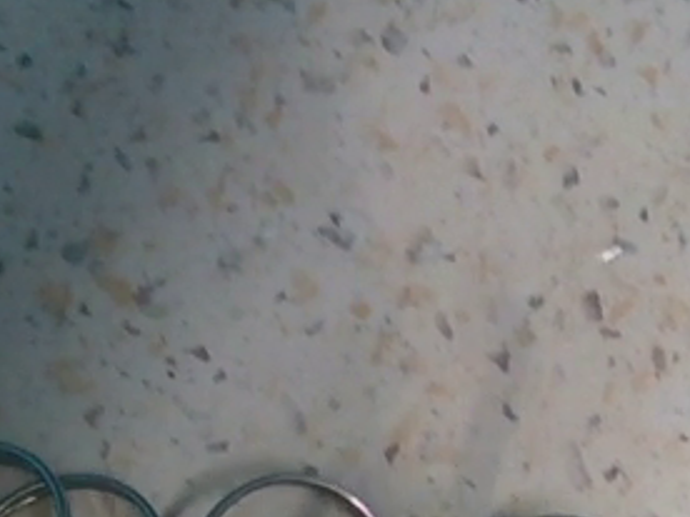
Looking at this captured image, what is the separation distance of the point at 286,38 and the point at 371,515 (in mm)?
58

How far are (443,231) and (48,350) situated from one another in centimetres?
4.7

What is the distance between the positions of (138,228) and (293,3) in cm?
3.4

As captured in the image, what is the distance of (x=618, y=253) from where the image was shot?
0.373 ft

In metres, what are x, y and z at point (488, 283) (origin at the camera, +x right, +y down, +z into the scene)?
(0.017, 0.003, 0.113)

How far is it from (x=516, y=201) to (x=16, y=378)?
6.1 cm

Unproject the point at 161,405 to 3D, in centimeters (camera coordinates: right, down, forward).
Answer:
(-2.0, 1.7, 10.9)

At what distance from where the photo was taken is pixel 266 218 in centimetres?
11.5

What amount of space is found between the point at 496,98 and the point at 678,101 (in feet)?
0.074

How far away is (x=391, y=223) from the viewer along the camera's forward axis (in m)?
0.115

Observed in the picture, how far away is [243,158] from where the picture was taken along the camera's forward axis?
11.8cm

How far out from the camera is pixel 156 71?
4.77 inches

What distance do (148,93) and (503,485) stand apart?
0.062 meters

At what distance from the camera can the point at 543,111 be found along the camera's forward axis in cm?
11.9

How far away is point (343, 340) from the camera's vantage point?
0.111 meters

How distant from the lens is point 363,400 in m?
0.109

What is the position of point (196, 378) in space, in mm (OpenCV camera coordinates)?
(-17, 14, 110)

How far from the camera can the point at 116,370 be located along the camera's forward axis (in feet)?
0.362
